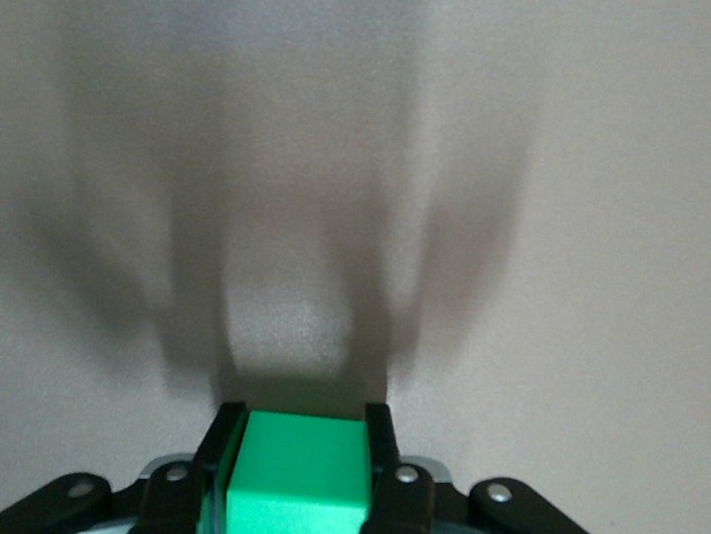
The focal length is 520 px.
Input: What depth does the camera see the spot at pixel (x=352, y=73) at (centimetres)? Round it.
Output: 13 centimetres or so.
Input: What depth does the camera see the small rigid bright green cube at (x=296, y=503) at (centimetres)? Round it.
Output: 12 centimetres or so.
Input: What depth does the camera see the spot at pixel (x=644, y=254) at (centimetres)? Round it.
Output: 15 centimetres or so.
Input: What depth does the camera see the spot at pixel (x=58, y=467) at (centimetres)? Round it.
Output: 16 centimetres or so.
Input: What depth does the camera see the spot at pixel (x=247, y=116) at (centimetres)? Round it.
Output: 13 centimetres or so.
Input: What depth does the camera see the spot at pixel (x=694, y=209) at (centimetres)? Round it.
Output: 15 centimetres or so.
